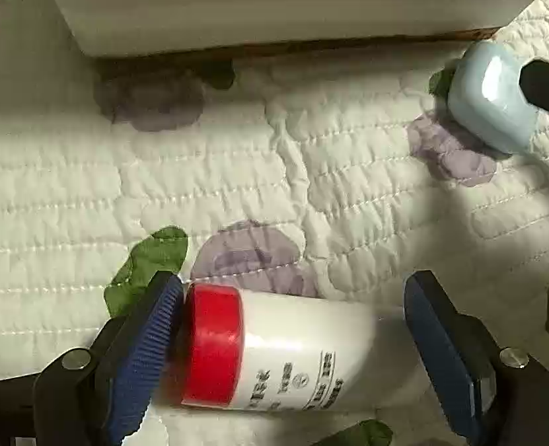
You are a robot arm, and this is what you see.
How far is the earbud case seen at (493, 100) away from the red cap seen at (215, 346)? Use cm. 15.0 centimetres
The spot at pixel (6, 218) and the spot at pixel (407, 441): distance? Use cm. 16.1 centimetres
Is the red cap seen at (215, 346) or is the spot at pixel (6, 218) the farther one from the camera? the spot at pixel (6, 218)
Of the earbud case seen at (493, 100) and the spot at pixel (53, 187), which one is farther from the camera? the earbud case seen at (493, 100)
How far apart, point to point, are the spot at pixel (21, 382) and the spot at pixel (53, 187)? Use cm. 7.7 centimetres
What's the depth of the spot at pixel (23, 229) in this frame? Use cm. 12.3 centimetres
